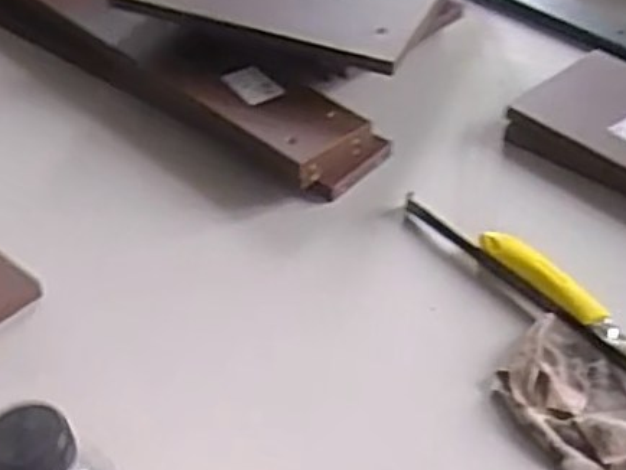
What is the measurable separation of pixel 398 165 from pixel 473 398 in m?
0.318

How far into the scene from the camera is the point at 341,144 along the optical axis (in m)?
0.900

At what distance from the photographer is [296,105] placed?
0.940 metres

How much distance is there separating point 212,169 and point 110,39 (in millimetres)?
203

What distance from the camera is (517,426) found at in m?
0.703

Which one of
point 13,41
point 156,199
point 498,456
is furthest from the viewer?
point 13,41

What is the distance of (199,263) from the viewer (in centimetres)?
85.5

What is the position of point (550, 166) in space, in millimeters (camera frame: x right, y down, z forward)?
(249, -71, 969)

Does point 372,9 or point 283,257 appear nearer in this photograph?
point 283,257

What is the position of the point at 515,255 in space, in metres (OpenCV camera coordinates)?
(0.181, 0.019, 0.824)

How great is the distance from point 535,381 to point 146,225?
398 millimetres

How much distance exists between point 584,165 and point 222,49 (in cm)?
39.3

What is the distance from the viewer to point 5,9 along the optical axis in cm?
115.2

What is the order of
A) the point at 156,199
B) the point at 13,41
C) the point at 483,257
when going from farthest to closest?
the point at 13,41 → the point at 156,199 → the point at 483,257

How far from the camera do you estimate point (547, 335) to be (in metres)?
0.761

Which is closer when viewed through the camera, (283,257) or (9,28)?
(283,257)

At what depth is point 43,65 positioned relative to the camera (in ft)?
3.624

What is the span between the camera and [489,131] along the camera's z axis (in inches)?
39.73

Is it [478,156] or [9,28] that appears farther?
[9,28]

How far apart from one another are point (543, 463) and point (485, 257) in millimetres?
207

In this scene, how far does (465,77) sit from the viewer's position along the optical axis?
1032 mm

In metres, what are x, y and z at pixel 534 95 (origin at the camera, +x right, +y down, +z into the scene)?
(0.244, -0.153, 1.023)

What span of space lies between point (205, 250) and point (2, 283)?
0.605 ft
